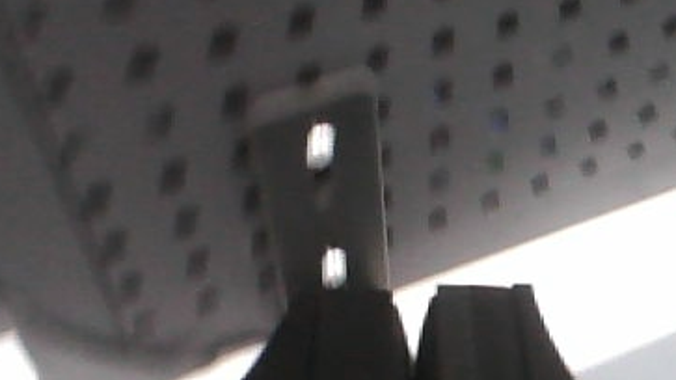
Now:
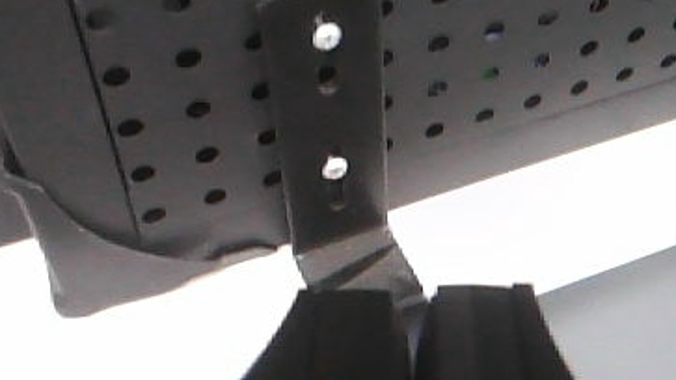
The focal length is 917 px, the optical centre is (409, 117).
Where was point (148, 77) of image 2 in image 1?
[132, 190]
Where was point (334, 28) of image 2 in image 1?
[328, 131]
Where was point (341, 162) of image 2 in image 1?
[340, 253]
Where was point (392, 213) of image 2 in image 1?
[394, 294]
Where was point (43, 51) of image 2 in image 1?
[20, 175]
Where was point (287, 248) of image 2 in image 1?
hidden
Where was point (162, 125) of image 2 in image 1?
[149, 234]
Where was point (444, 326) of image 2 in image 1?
on the gripper
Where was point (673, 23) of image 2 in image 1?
out of view
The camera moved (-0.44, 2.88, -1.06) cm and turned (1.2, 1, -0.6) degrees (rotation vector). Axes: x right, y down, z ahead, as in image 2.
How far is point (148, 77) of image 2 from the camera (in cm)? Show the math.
Same point in image 1: (132, 190)
Lens distortion: small
Corrected for the turn = (132, 190) rotated by (-1.2, -1, 0.6) degrees = (113, 207)
Disparity in y = 207 - 77 = 130 px
Pixels from centre = 207 - 117 = 90 px
Depth = (focal length * move down - pixels from centre * move ahead) / disparity = (917 * 2.88 - 90 * (-1.06)) / 130 = (2640.96 - (-95.4)) / 130 = 2736.36 / 130 = 21.0 cm
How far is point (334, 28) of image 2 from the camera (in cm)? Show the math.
Same point in image 1: (328, 131)
Lens distortion: small
Corrected for the turn = (328, 131) rotated by (-1.2, -1, 0.6) degrees = (312, 149)
Disparity in y = 149 - 28 = 121 px
Pixels from centre = 149 - 117 = 32 px
Depth = (focal length * move down - pixels from centre * move ahead) / disparity = (917 * 2.88 - 32 * (-1.06)) / 121 = (2640.96 - (-33.92)) / 121 = 2674.88 / 121 = 22.1 cm
